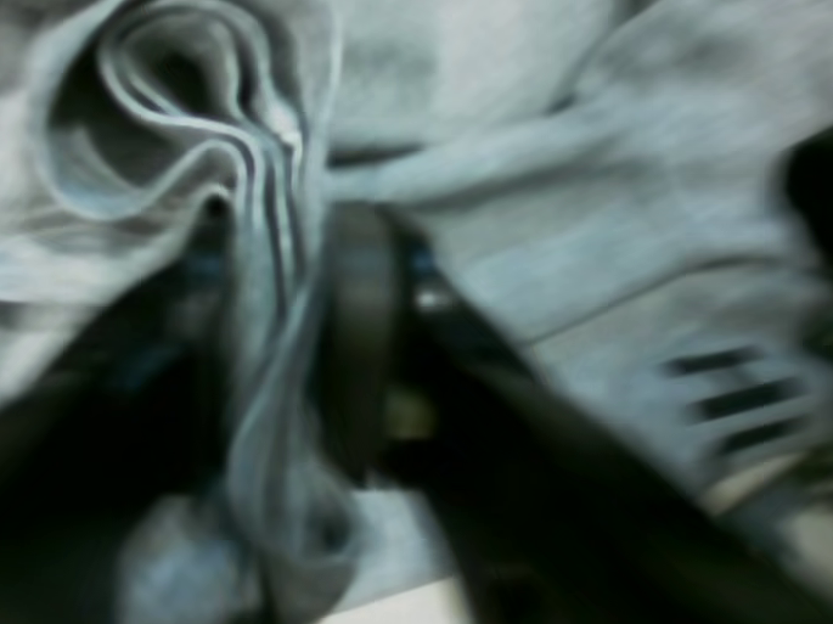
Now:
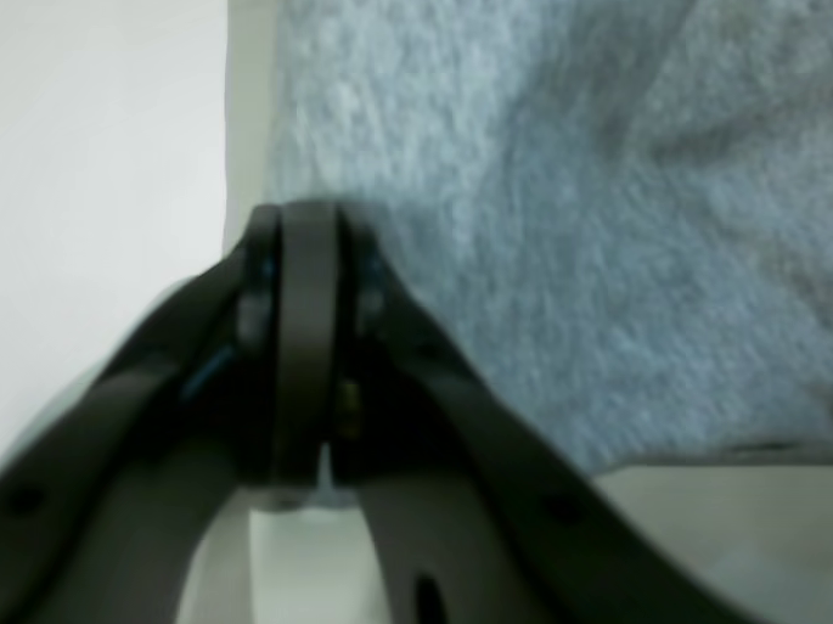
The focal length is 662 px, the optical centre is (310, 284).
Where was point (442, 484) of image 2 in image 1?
on the gripper
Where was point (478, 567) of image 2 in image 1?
on the gripper
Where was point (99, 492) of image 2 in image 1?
on the gripper
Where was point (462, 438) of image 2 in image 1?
on the gripper
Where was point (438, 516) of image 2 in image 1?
on the gripper
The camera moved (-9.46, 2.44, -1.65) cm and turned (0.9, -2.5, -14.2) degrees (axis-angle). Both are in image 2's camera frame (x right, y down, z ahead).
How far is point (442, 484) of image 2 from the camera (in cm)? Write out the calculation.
Match in image 1: it moves with the camera, so can't triangulate
Depth ≈ 7.3 cm
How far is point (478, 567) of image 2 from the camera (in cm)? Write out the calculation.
Match in image 1: it moves with the camera, so can't triangulate
Depth ≈ 6.5 cm
